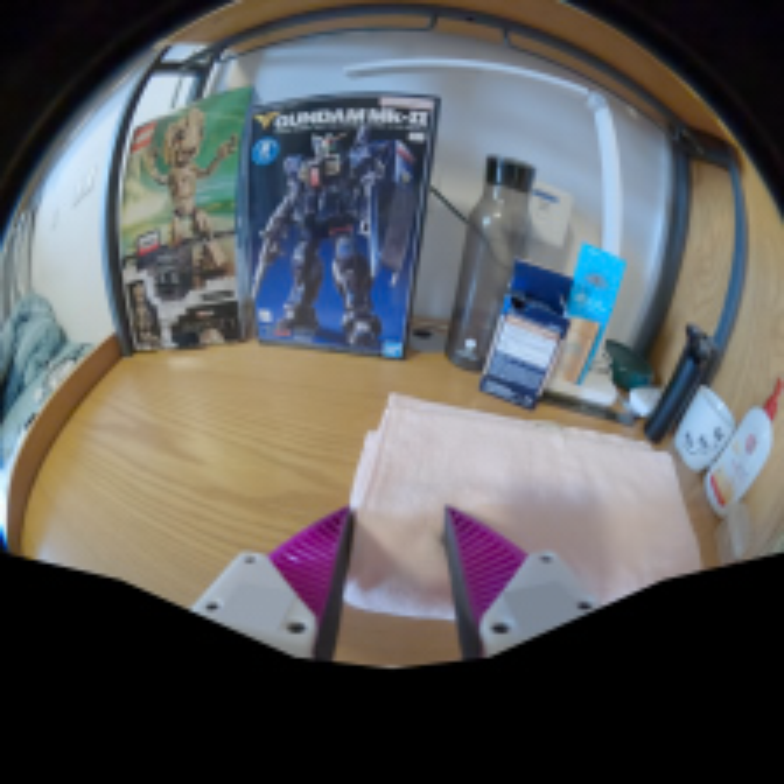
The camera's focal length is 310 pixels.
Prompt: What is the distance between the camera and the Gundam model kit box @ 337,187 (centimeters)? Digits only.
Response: 24.2

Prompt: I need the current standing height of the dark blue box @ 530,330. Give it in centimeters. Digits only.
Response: 13.6

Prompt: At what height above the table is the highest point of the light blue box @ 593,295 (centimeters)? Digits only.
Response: 17.9

